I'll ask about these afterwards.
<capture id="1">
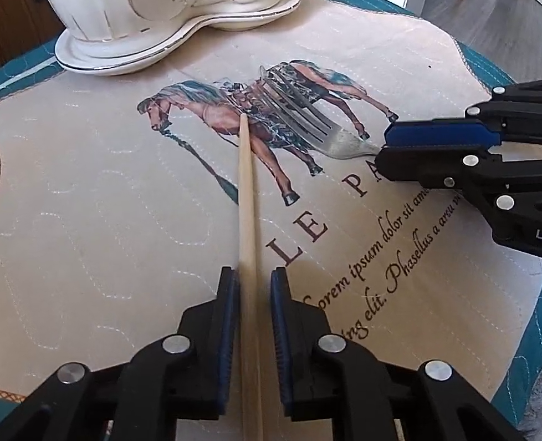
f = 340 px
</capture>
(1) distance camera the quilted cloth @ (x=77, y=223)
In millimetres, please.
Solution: By my estimate, the quilted cloth @ (x=77, y=223) is 137 mm from the camera.
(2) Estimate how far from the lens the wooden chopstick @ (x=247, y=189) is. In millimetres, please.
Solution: The camera is separated from the wooden chopstick @ (x=247, y=189) by 151 mm.
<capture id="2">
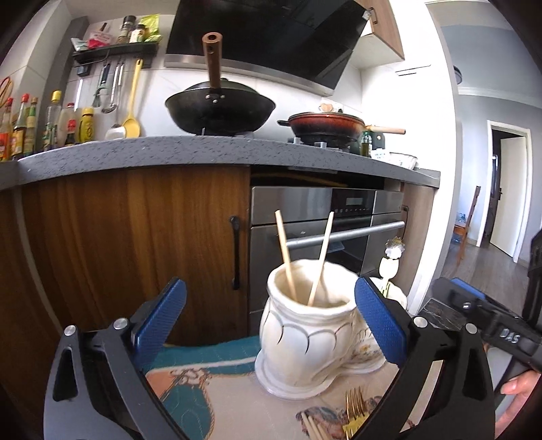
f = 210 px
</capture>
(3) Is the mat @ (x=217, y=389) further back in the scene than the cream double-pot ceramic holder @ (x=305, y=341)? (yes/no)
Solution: Yes.
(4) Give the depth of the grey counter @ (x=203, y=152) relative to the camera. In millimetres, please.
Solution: The grey counter @ (x=203, y=152) sits 294 mm from the camera.
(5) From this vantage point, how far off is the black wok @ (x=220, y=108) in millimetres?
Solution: The black wok @ (x=220, y=108) is at a depth of 478 mm.
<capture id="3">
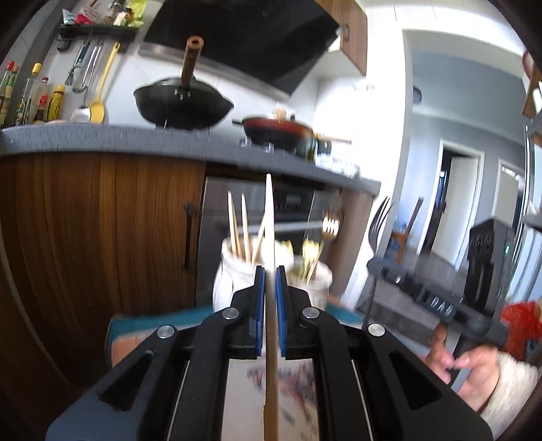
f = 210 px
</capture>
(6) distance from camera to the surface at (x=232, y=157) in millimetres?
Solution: Looking through the camera, the surface at (x=232, y=157) is about 410 mm away.
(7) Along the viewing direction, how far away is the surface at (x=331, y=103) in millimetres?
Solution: The surface at (x=331, y=103) appears at a camera distance of 1264 mm.
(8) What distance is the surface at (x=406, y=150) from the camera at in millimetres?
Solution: In camera coordinates, the surface at (x=406, y=150) has a depth of 1047 mm.
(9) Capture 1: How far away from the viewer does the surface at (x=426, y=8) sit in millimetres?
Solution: Along the camera's viewing axis, the surface at (x=426, y=8) is 1470 mm out.
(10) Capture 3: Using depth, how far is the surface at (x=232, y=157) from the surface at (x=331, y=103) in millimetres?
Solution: The straight-line distance between the surface at (x=232, y=157) and the surface at (x=331, y=103) is 1231 mm.
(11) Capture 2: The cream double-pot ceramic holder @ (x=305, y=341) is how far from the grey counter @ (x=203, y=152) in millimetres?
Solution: The actual distance between the grey counter @ (x=203, y=152) and the cream double-pot ceramic holder @ (x=305, y=341) is close to 281 mm.
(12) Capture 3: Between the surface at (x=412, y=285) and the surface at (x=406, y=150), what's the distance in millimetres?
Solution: The surface at (x=412, y=285) and the surface at (x=406, y=150) are 1272 mm apart.
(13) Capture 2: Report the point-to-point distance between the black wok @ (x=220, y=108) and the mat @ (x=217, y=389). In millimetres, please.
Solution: The straight-line distance between the black wok @ (x=220, y=108) and the mat @ (x=217, y=389) is 580 mm.
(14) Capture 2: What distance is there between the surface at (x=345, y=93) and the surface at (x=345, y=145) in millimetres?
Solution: As the crow flies, the surface at (x=345, y=93) to the surface at (x=345, y=145) is 654 mm.
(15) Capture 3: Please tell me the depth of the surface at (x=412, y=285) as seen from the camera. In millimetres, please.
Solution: By my estimate, the surface at (x=412, y=285) is 149 mm from the camera.
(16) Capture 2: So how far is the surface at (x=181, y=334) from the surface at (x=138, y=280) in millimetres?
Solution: From the surface at (x=181, y=334) to the surface at (x=138, y=280) it is 163 mm.
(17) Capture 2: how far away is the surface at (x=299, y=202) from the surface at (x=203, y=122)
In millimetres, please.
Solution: The real-world distance between the surface at (x=203, y=122) and the surface at (x=299, y=202) is approximately 349 mm.
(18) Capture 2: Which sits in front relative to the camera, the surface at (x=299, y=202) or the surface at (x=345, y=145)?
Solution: In the comparison between the surface at (x=299, y=202) and the surface at (x=345, y=145), the closer to the camera is the surface at (x=299, y=202).
